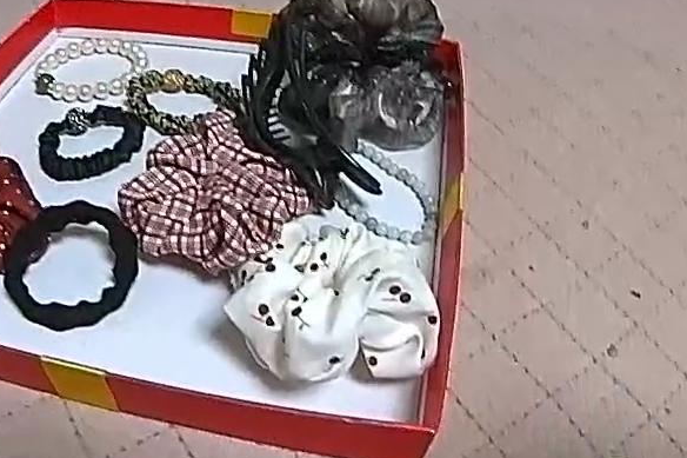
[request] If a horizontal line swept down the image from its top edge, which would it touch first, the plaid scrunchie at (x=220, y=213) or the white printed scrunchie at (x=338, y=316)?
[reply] the plaid scrunchie
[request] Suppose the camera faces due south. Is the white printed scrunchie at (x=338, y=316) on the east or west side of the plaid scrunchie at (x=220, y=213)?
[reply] west
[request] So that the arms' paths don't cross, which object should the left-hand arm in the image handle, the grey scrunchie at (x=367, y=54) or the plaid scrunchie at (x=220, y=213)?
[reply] the plaid scrunchie
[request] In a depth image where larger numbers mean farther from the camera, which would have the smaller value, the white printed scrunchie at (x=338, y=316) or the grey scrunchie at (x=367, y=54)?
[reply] the white printed scrunchie
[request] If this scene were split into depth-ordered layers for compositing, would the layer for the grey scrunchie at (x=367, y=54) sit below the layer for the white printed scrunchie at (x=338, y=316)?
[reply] yes
